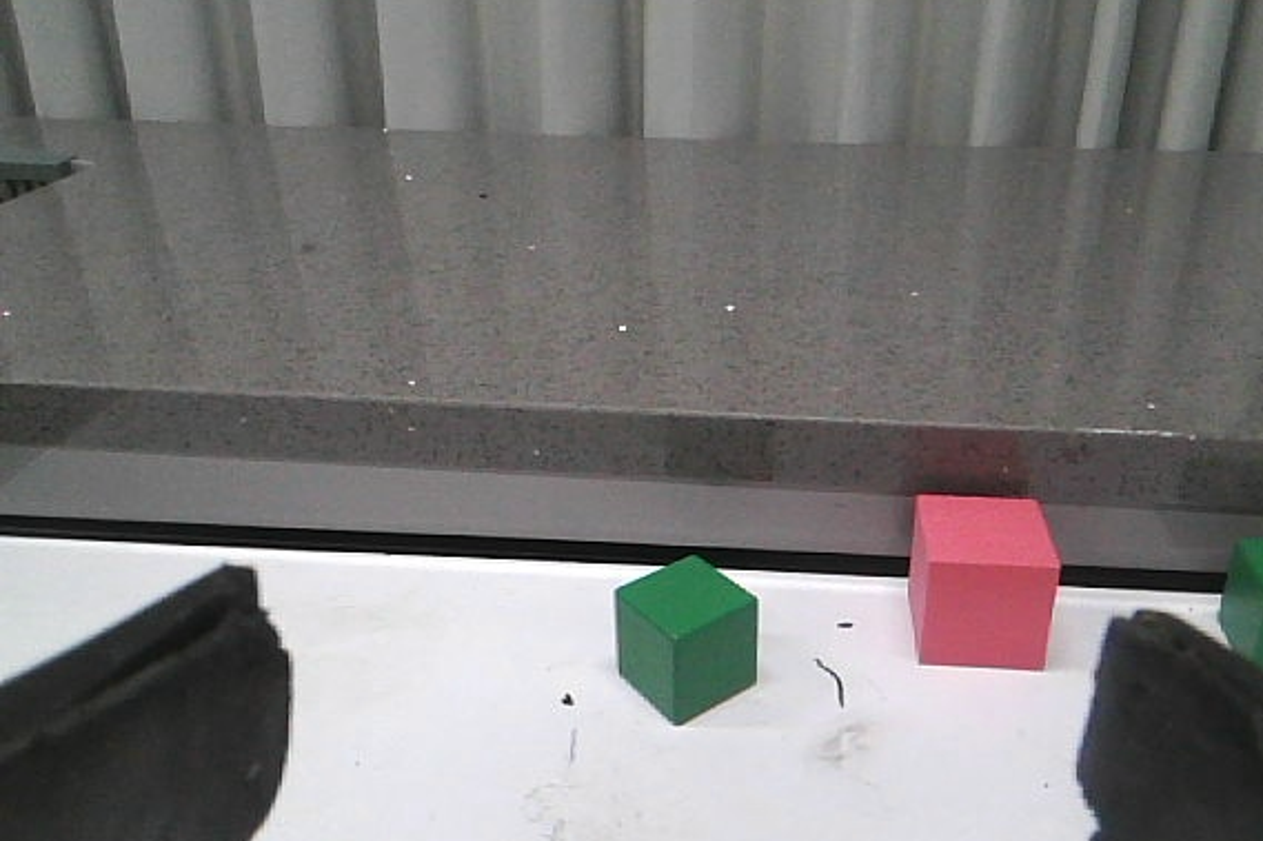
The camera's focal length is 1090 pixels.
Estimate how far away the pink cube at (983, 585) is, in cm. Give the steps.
Actual span ≈ 8.1 cm
Edges: (979, 664), (988, 498)
Span in the image = √((988 - 979)² + (664 - 498)²) = 166 px
Depth = focal length · actual span / span in the image = 1090 · 8.1 / 166 = 53.2 cm
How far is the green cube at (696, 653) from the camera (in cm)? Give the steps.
Actual span ≈ 6.6 cm
Edges: (655, 570), (720, 701)
Span in the image = √((720 - 655)² + (701 - 570)²) = 146 px
Depth = focal length · actual span / span in the image = 1090 · 6.6 / 146 = 49.3 cm
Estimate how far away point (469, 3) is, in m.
1.134
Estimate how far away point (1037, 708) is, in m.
0.499
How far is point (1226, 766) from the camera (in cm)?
8.0
